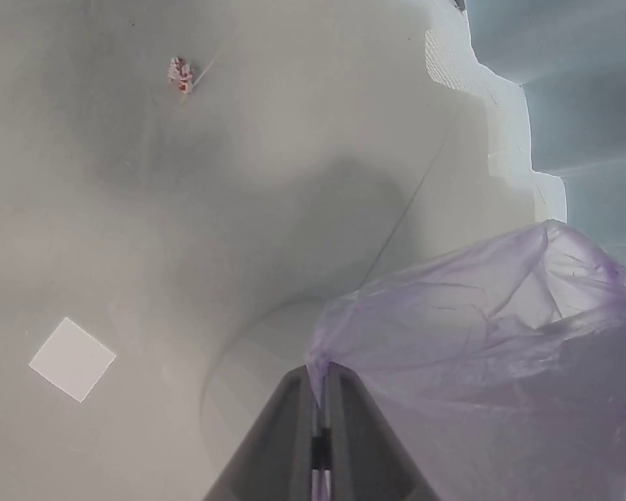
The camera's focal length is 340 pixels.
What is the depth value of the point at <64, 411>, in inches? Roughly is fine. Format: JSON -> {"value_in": 8}
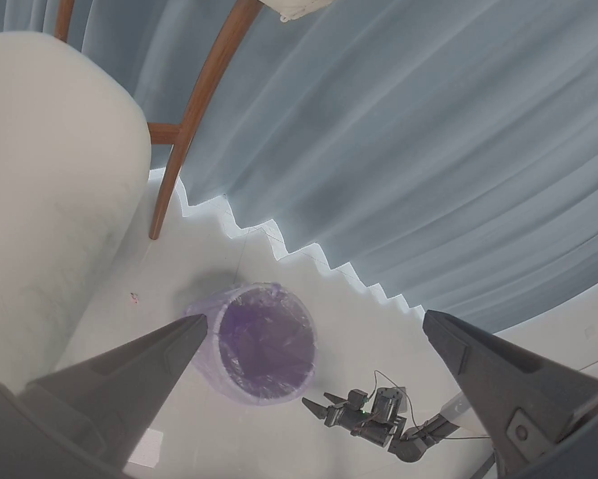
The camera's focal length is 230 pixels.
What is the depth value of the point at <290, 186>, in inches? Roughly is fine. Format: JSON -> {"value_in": 25}
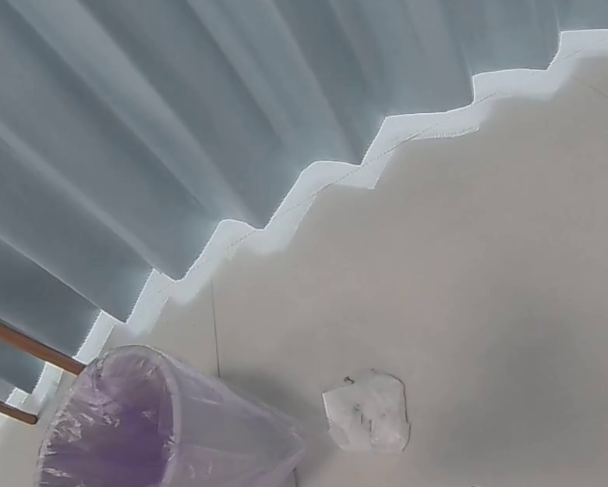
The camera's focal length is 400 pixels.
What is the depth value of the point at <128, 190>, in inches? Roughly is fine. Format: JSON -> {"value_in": 27}
